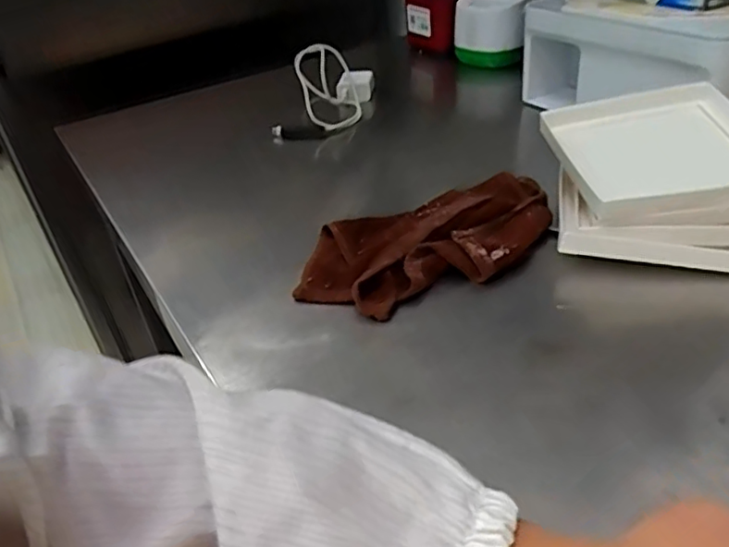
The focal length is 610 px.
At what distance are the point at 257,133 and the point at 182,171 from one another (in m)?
0.173

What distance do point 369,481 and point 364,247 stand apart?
0.362 metres

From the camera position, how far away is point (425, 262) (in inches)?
21.96

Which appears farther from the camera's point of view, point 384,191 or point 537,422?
point 384,191

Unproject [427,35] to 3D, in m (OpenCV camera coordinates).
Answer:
(0.115, -0.433, 1.104)

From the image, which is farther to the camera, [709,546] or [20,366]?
[20,366]

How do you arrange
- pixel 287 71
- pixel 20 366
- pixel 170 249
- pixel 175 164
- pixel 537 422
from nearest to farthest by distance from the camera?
pixel 20 366, pixel 537 422, pixel 287 71, pixel 175 164, pixel 170 249

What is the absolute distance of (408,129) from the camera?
1.282m

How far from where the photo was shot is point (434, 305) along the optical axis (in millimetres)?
534

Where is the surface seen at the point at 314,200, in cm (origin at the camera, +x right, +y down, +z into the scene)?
(-11.9, -17.5, 145.2)

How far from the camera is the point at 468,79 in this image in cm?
107.2

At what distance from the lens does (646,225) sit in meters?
0.522

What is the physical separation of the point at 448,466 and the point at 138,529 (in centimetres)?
12.8

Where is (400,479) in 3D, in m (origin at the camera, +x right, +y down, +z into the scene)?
(0.014, 0.082, 0.244)

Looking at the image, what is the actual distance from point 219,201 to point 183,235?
125 millimetres

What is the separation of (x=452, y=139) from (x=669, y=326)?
0.680m

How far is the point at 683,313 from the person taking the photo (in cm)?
53.0

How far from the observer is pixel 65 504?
0.248 meters

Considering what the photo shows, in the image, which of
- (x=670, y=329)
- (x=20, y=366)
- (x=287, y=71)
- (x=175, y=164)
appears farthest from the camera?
(x=175, y=164)

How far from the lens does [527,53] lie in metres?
0.842

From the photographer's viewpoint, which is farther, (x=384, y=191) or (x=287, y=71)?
(x=384, y=191)

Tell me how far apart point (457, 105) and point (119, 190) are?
69.0cm

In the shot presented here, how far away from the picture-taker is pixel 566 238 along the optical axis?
21.11 inches
